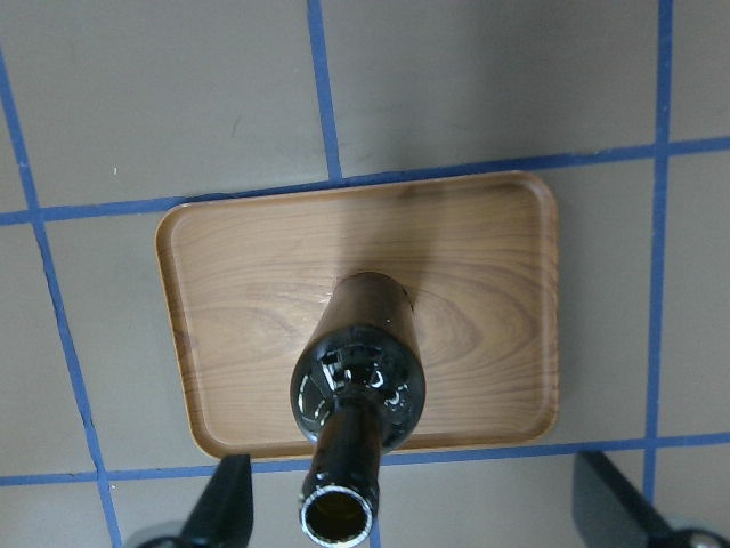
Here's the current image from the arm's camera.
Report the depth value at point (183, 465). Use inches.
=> 19.6 in
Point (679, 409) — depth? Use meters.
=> 0.457 m
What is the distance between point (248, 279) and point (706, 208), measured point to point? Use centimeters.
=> 38.0 cm
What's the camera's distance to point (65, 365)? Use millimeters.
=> 480 mm
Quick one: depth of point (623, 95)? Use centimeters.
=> 40.6 cm
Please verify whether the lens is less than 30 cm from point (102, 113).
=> No
